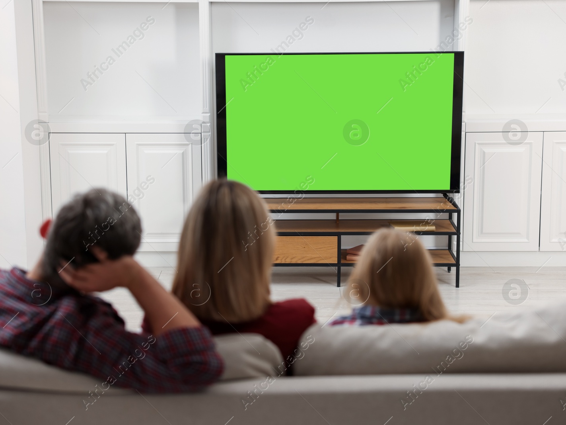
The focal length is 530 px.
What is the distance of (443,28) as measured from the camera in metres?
3.67

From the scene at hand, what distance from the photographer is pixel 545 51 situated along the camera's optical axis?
370 centimetres

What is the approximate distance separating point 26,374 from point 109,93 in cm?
321

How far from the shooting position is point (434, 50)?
368 cm

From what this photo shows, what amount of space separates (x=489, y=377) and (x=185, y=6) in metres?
3.43

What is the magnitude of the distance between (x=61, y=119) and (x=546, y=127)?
3.35m

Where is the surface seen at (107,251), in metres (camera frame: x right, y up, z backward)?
(-0.27, -0.06, -0.81)

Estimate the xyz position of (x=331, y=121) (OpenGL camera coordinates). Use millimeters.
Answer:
(322, 598, -3500)

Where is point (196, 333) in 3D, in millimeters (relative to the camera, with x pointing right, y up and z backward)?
(-136, -190, -834)

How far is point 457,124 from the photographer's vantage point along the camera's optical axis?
3.48m

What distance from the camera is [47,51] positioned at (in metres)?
3.68

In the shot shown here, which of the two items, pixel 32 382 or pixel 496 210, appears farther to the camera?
pixel 496 210

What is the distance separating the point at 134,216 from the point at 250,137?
271 cm

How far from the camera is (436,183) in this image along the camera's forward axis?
357cm

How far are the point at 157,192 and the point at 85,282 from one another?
116 inches

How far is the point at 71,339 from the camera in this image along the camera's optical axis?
83 cm

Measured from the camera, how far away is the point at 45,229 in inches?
33.8

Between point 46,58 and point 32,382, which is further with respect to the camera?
point 46,58

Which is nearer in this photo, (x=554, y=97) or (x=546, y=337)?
(x=546, y=337)

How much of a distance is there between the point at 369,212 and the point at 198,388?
2.67 metres

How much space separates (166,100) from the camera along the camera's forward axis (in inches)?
148
